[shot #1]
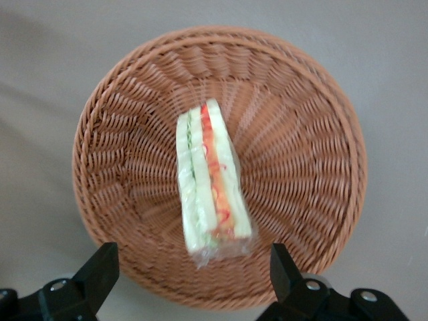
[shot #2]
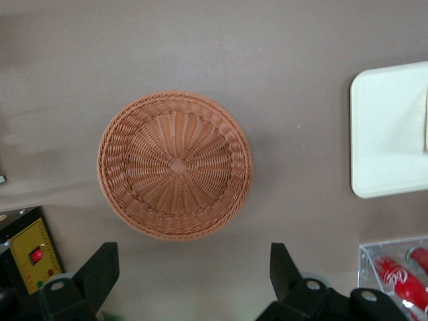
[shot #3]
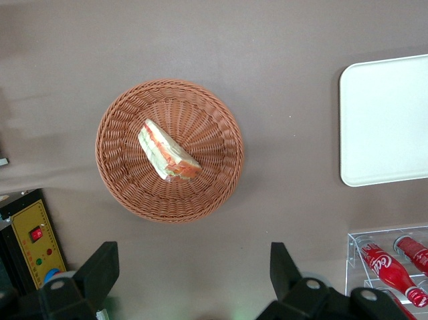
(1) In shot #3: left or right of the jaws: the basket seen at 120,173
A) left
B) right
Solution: A
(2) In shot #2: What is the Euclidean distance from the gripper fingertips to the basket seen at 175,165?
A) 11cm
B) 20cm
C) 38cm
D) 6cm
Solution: C
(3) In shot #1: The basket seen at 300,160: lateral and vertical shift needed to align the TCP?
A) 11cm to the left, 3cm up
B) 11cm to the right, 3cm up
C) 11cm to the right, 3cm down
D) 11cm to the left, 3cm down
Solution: B
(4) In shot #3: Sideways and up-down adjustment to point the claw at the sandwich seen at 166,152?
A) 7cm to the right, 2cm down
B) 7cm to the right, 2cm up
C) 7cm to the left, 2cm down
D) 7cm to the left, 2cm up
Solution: D
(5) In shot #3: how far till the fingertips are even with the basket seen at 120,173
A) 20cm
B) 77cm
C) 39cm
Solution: C
